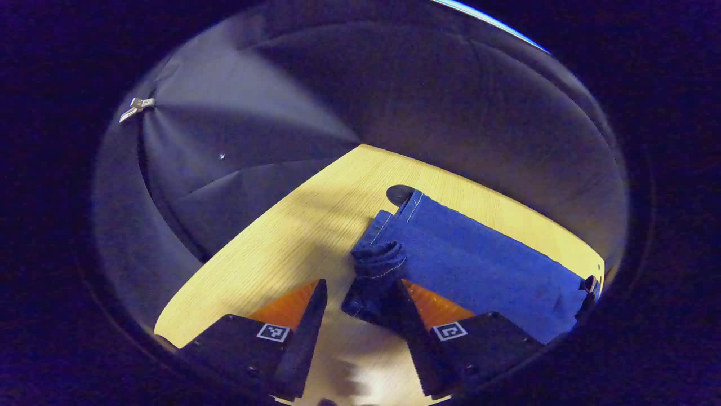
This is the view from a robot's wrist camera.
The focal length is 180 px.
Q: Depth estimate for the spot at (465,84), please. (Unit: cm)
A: 13.9 centimeters
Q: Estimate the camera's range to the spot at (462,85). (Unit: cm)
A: 14.2 centimeters
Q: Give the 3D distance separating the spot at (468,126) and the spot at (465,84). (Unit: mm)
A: 71 millimeters
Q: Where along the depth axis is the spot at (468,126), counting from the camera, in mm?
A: 193 millimeters
